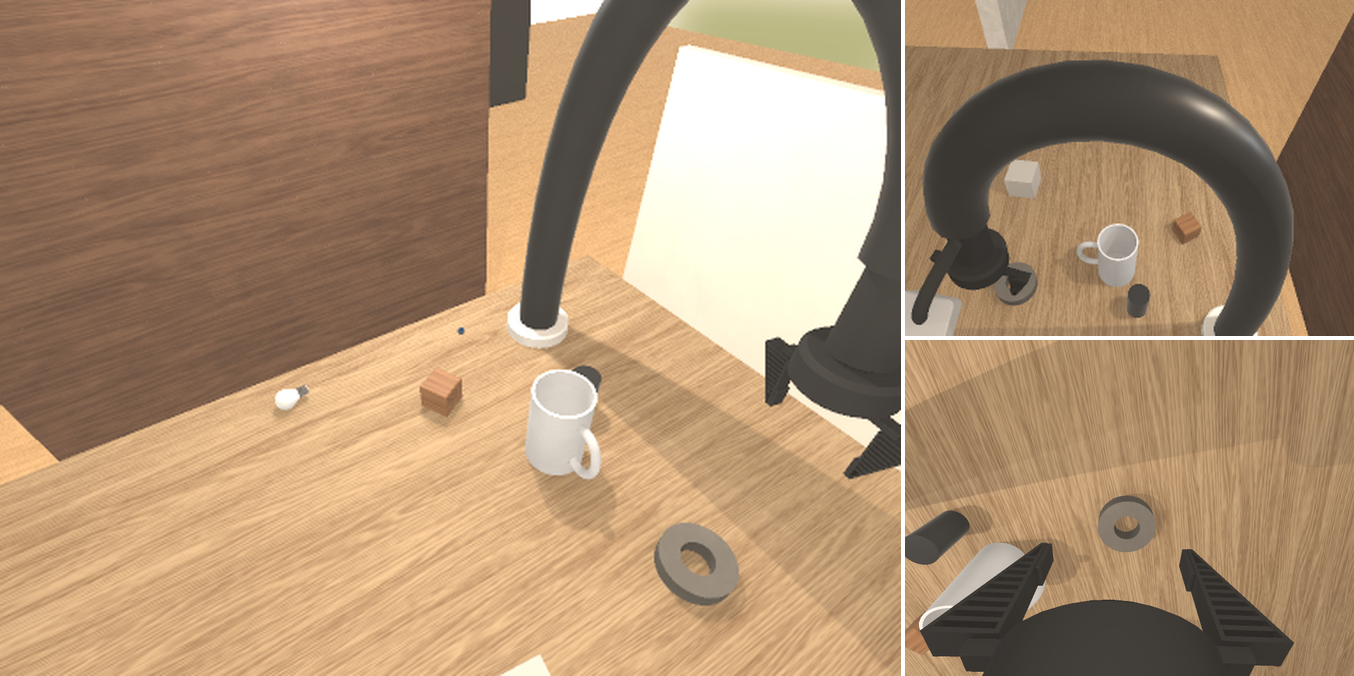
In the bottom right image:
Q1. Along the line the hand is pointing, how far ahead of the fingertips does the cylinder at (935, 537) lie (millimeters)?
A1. That'd be 101 mm.

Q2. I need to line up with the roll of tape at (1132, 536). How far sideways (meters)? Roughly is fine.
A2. Just about 0.01 m right.

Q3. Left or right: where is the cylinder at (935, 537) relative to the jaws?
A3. My answer: left.

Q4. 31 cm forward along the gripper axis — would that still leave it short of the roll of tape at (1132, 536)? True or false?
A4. false

